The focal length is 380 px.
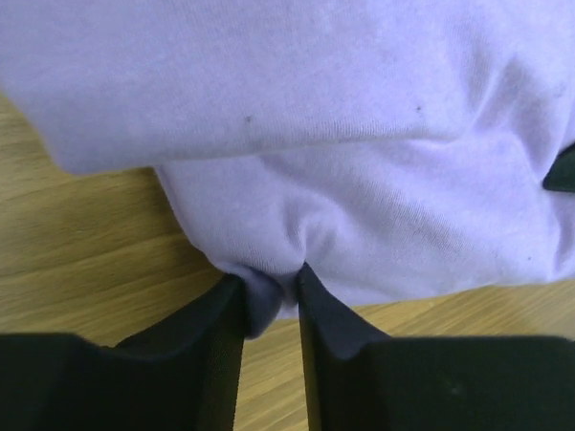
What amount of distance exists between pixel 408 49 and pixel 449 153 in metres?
0.044

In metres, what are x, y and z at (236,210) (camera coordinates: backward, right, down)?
(-0.121, -0.016, -0.001)

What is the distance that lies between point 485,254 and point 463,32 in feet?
0.286

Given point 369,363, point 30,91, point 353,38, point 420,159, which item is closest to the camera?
point 369,363

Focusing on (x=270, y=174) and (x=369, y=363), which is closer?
(x=369, y=363)

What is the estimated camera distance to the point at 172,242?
13.3 cm

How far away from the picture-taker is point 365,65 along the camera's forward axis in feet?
0.375

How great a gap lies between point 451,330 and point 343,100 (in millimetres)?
203

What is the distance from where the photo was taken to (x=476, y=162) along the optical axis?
0.488 ft

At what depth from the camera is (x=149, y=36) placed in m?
0.095

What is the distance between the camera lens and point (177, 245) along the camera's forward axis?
0.134 meters

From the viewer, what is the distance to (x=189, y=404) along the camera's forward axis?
63 mm

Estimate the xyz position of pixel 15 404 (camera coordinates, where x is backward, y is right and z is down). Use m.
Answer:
(-0.030, -0.023, 0.016)

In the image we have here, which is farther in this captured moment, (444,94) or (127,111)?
(444,94)

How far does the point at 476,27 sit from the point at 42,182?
14.5 centimetres

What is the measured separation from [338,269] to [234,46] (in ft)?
0.284

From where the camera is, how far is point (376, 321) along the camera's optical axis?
208mm

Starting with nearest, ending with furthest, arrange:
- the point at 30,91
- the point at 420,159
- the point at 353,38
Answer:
the point at 30,91 < the point at 353,38 < the point at 420,159

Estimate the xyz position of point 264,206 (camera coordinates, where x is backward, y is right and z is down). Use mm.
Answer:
(-124, -8, -3)

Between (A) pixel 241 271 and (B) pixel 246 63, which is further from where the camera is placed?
(A) pixel 241 271

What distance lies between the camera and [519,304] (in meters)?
0.293

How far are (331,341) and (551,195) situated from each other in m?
0.150

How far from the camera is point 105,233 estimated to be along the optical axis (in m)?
0.121
